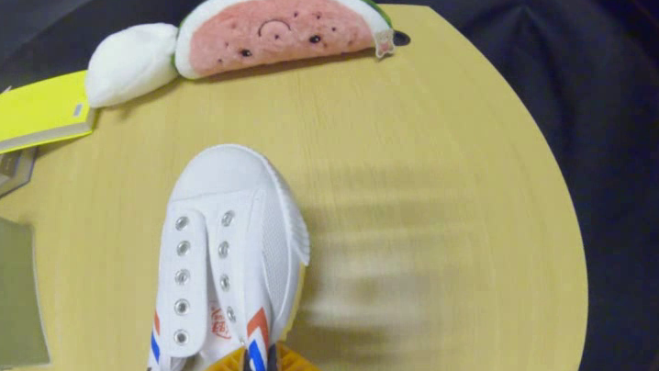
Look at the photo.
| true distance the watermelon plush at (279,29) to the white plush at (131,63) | 20.7 cm |
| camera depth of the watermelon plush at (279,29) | 31.5 cm |
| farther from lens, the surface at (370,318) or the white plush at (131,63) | the white plush at (131,63) |
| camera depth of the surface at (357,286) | 24.5 cm |
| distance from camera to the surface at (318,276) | 25.1 cm |
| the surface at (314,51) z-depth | 35.6 cm |
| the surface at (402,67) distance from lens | 37.4 cm |
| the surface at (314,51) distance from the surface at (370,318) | 35.8 cm |
